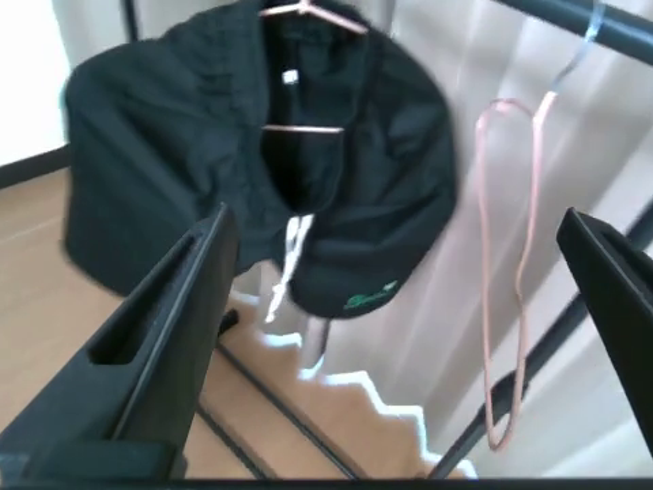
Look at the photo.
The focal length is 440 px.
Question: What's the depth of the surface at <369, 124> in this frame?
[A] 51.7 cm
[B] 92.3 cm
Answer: [A] 51.7 cm

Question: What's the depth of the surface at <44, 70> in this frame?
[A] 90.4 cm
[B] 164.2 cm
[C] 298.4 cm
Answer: [B] 164.2 cm

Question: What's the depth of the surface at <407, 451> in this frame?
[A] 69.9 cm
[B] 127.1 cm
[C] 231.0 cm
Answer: [B] 127.1 cm

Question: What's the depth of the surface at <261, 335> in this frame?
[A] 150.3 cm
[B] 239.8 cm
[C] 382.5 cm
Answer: [A] 150.3 cm

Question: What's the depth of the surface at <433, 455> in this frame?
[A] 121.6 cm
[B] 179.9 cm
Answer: [A] 121.6 cm

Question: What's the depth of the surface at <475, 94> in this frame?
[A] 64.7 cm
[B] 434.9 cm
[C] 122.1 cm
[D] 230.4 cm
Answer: [A] 64.7 cm

